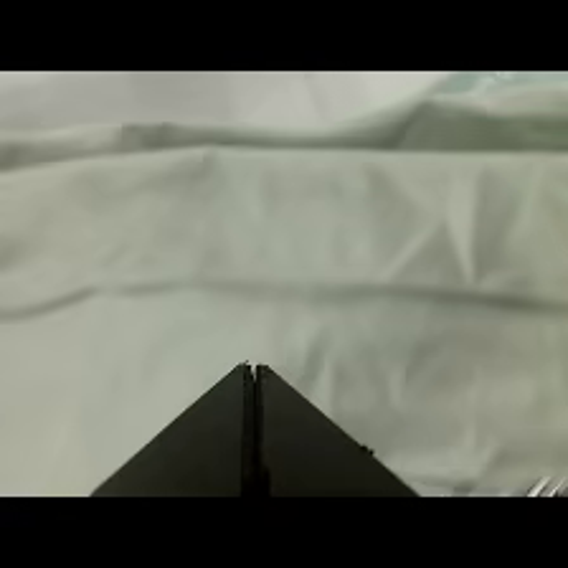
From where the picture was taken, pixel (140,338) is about 0.26 metres away.
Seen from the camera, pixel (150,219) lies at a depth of 0.25 metres.
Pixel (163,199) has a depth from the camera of 0.25 metres.
